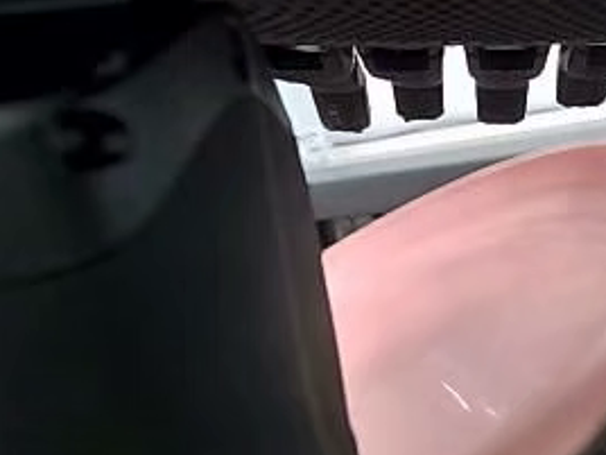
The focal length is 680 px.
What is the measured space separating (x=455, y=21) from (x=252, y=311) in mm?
36

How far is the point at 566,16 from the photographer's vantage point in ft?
0.222

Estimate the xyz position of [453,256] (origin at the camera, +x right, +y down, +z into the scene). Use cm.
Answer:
(5.5, 1.1, 24.9)

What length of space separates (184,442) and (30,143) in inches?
1.02

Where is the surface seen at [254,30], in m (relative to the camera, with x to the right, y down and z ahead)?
(-0.005, -0.019, 0.070)

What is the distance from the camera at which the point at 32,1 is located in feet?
0.195

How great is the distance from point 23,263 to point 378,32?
0.134 feet

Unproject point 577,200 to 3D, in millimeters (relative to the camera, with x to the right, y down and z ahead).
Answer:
(85, -9, 202)

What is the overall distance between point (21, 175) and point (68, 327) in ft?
0.037

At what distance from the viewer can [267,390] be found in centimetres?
6.6

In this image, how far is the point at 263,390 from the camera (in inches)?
2.58

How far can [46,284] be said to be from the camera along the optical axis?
54 millimetres

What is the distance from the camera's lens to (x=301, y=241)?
72mm

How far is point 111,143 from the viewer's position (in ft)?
0.175

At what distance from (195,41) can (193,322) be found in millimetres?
23

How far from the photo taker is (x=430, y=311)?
0.761 ft

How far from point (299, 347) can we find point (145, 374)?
18 mm

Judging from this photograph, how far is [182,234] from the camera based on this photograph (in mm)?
57
